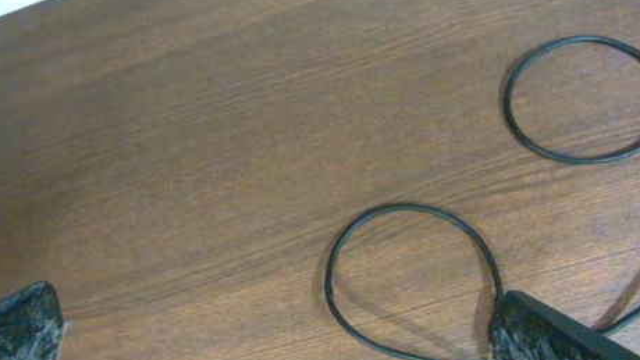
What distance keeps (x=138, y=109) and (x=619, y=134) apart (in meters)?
0.475

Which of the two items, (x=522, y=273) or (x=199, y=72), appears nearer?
(x=522, y=273)

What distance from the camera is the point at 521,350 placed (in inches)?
3.67

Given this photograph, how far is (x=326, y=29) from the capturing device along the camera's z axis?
0.488 meters

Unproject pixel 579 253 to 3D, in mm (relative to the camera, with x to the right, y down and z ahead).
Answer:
(213, 60, 392)

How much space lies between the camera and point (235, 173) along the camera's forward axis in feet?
1.476

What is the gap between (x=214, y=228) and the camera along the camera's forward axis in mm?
434

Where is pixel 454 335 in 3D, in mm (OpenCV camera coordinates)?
(108, 126, 384)

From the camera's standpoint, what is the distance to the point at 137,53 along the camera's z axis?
510mm

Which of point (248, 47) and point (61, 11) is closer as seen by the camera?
point (248, 47)

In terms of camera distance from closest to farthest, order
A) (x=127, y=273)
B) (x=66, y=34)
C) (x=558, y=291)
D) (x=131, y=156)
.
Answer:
1. (x=558, y=291)
2. (x=127, y=273)
3. (x=131, y=156)
4. (x=66, y=34)

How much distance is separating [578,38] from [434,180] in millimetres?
202

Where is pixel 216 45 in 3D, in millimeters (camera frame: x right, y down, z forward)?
(-119, -154, 500)

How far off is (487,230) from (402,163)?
0.094 m

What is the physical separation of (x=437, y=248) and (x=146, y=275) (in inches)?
10.68

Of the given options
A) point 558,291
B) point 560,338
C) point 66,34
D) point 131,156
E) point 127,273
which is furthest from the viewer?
point 66,34

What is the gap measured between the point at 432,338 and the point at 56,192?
1.316 ft

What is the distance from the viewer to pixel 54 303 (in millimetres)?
89

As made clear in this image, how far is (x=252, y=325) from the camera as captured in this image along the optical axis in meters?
0.403

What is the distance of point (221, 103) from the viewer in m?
0.476

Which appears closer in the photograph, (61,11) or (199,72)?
(199,72)

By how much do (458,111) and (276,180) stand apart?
0.616 ft

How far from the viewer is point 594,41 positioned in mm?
447
